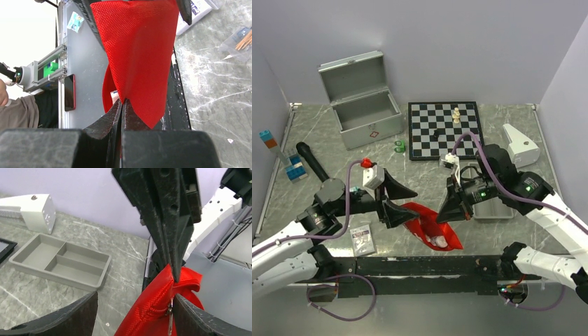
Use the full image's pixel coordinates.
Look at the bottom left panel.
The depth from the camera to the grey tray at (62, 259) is 497 millimeters.
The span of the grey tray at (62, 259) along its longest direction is 237 millimeters.
